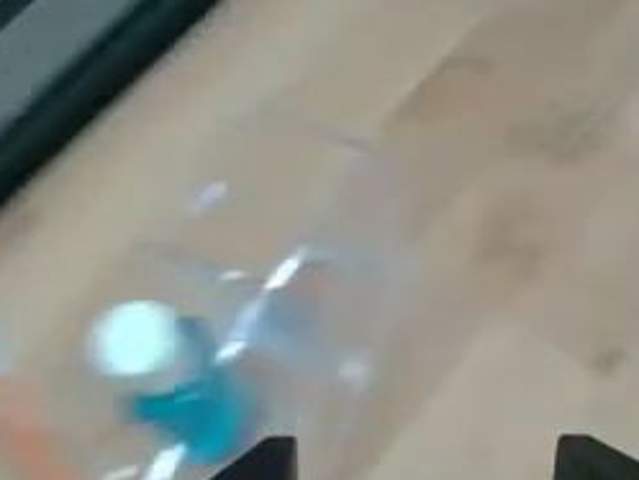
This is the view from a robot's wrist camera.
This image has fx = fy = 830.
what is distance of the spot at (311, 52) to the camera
About 38.9 centimetres
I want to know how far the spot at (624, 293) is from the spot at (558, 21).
About 13.3 centimetres
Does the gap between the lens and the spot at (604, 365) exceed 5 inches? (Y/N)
Y
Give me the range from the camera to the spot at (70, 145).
About 39.0 centimetres
